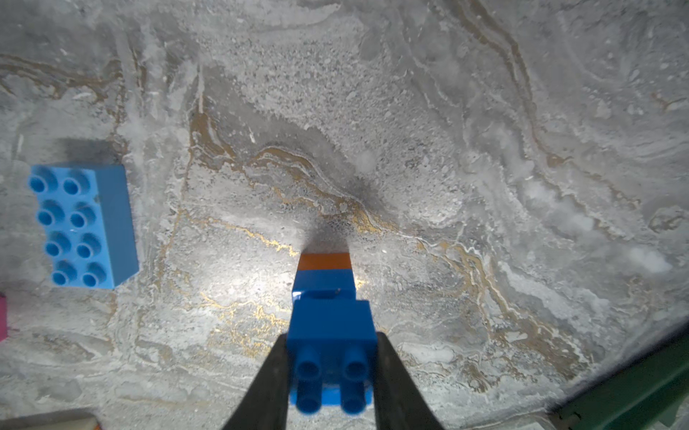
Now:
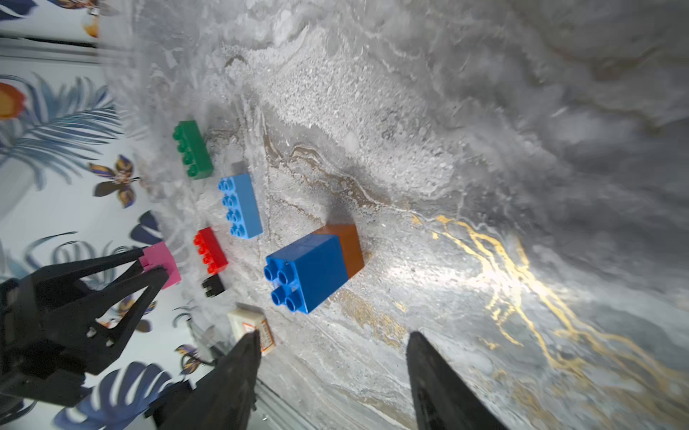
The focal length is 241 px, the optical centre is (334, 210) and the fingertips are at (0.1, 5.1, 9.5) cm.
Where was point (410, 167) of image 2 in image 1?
[426, 198]
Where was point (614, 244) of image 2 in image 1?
[534, 257]
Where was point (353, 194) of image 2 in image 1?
[354, 218]
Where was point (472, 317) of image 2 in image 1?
[447, 321]
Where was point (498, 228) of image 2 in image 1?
[481, 250]
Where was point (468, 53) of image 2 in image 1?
[492, 121]
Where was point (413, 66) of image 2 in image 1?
[451, 112]
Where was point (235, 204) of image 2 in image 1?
[90, 223]
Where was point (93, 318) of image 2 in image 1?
out of view
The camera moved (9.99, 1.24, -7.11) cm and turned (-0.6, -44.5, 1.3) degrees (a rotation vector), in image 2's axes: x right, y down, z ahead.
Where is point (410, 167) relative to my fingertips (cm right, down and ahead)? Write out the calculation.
Same point in image 1: (426, 198)
Lens distortion: small
Corrected for the turn = (426, 198) rotated by (0.6, 44.5, -1.3) degrees = (860, 170)
Parallax in x = 860 - 410 = 450 px
Pixels from centre = 860 - 334 = 526 px
Depth = (focal length × move right - pixels from centre × move ahead) / parallax = (241 × 9.99 - 526 × (-7.11)) / 450 = (2407.59 - (-3739.86)) / 450 = 6147.45 / 450 = 13.7 cm
Right of the camera = (x - centre x) × depth / focal length = (410 - 334) × 13.7 / 241 = 4.3 cm
Down from the camera = (y - centre y) × depth / focal length = (167 - 210) × 13.7 / 241 = -2.4 cm
From the fingertips = (right, down, depth) - fingertips = (4.3, -2.4, 13.7) - (0.1, 5.1, 9.5) = (4.2, -7.5, 4.2) cm
Between the fingers? no
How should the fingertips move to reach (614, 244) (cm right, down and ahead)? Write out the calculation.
Same point in image 1: (534, 257)
Lens distortion: small
Corrected for the turn = (534, 257) rotated by (0.6, 44.5, -1.3) degrees = (2707, 509)
Parallax in x = 2707 - 614 = 2093 px
Pixels from centre = 2707 - 334 = 2373 px
Depth = (focal length × move right - pixels from centre × move ahead) / parallax = (241 × 9.99 - 2373 × (-7.11)) / 2093 = (2407.59 - (-16872.03)) / 2093 = 19279.62 / 2093 = 9.2 cm
Right of the camera = (x - centre x) × depth / focal length = (614 - 334) × 9.2 / 241 = 10.7 cm
Down from the camera = (y - centre y) × depth / focal length = (244 - 210) × 9.2 / 241 = 1.3 cm
From the fingertips = (right, down, depth) - fingertips = (10.7, 1.3, 9.2) - (0.1, 5.1, 9.5) = (10.6, -3.8, -0.3) cm
Between the fingers? no
